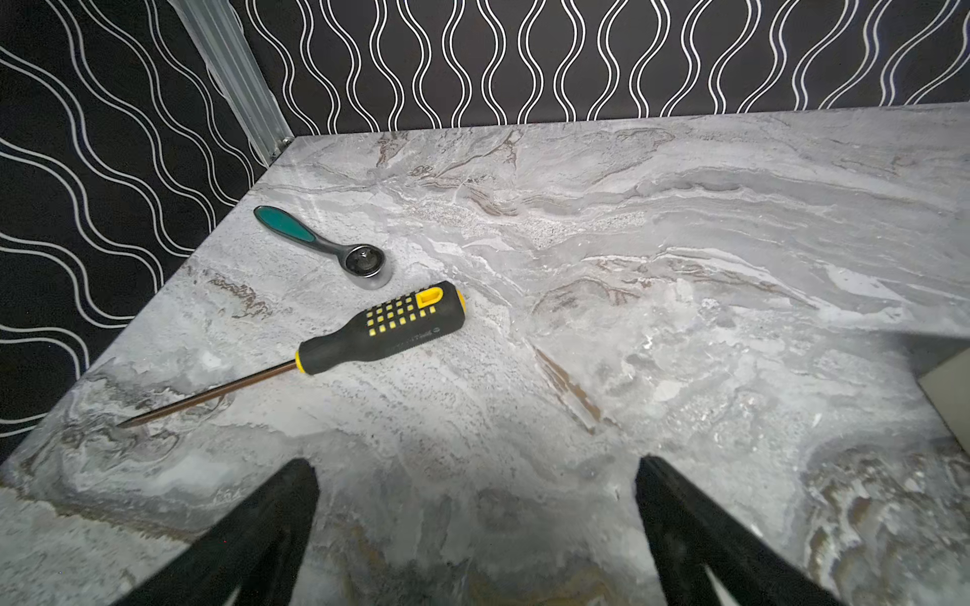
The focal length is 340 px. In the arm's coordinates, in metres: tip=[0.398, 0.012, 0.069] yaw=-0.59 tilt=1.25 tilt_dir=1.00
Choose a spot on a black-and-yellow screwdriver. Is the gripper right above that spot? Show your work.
Black-and-yellow screwdriver: at (412, 318)
Spot straight below the gripper: (488, 530)
Offset right in the picture ≈ -0.038 m
Offset up in the picture ≈ 0.089 m
Picture right, in the arm's axes = (cos(yaw), sin(yaw)) = (cos(-0.59), sin(-0.59)) = (0.831, -0.556)
Picture up, in the arm's axes = (-sin(yaw), cos(yaw)) = (0.556, 0.831)
Move = offset right × picture right + offset up × picture up = -0.038 × (0.831, -0.556) + 0.089 × (0.556, 0.831) = (0.018, 0.095) m
New position = tip + move = (0.398, 0.012) + (0.018, 0.095) = (0.416, 0.107) m
Distance to move = √(0.018² + 0.095²) = 0.097 m
Lined up (within 0.02 m)? 0.097 ≥ 0.02, so no
